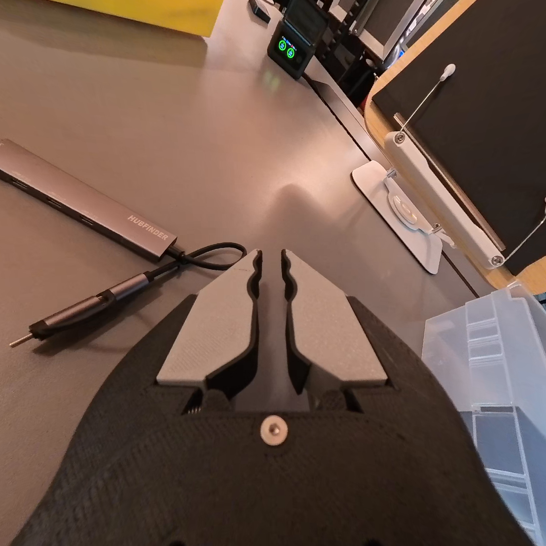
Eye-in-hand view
| closer: the spot at (488, 42) or the spot at (380, 332) | the spot at (380, 332) |
| closer: the spot at (144, 116) or the spot at (42, 458) | the spot at (42, 458) |
| closer: the spot at (14, 140) or the spot at (88, 66) | the spot at (14, 140) |
| measured depth of the spot at (362, 528) | 0.038 metres |
| d(the spot at (14, 140), the spot at (144, 116)) | 0.096 metres |
